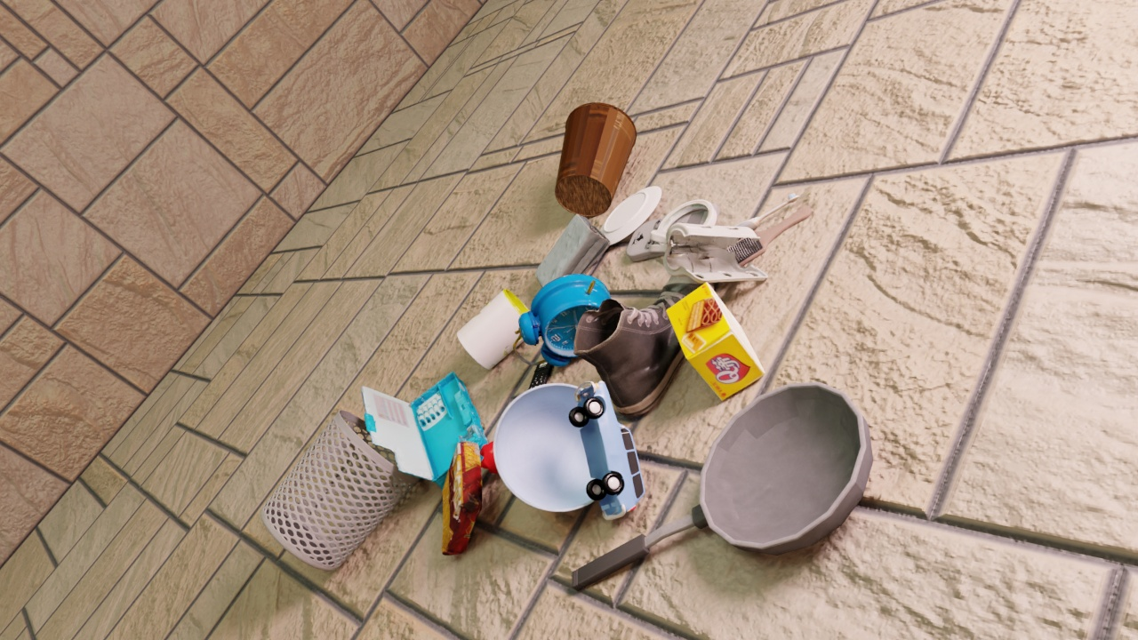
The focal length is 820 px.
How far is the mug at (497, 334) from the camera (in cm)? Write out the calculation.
Opposite edges: (469, 355), (524, 304)
Real size across the view ≈ 11.9 cm
Size in the image = √((524 - 469)² + (355 - 304)²) = 75 px
Distance = focal length × real size / size in the image = 820 × 11.9 / 75 = 130.1 cm
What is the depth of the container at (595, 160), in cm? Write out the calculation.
Opposite edges: (609, 104), (573, 212)
Real size across the view ≈ 20.3 cm
Size in the image = √((609 - 573)² + (212 - 104)²) = 114 px
Distance = focal length × real size / size in the image = 820 × 20.3 / 114 = 146.0 cm
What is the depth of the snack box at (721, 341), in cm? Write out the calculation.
Opposite edges: (680, 299), (745, 388)
Real size across the view ≈ 12.7 cm
Size in the image = √((745 - 680)² + (388 - 299)²) = 110 px
Distance = focal length × real size / size in the image = 820 × 12.7 / 110 = 94.7 cm
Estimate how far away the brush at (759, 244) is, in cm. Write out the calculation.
Opposite edges: (734, 258), (811, 208)
Real size across the view ≈ 12.2 cm
Size in the image = √((811 - 734)² + (258 - 208)²) = 92 px
Distance = focal length × real size / size in the image = 820 × 12.2 / 92 = 108.7 cm
